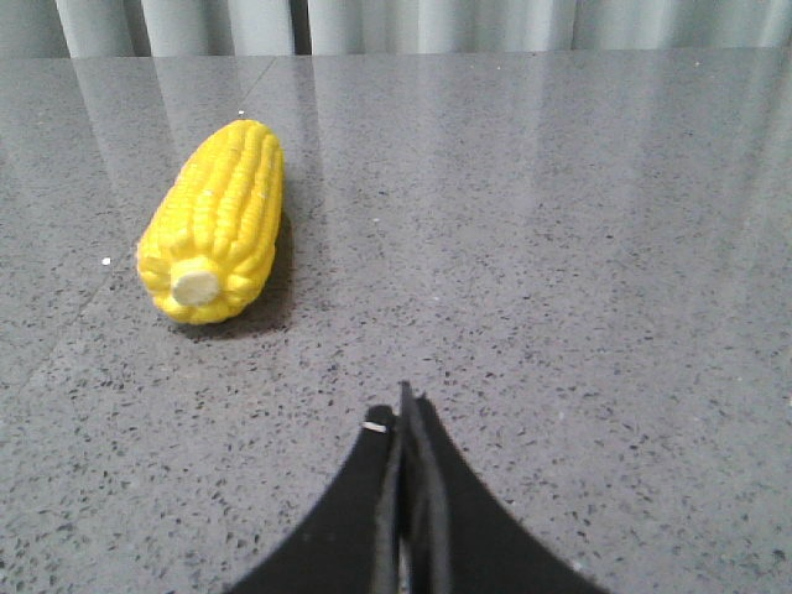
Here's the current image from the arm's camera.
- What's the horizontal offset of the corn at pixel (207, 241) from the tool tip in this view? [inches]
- 2.8 in to the left
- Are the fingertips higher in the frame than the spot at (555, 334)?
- no
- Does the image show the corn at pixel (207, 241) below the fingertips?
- no
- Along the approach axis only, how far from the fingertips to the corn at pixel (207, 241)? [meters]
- 0.112 m
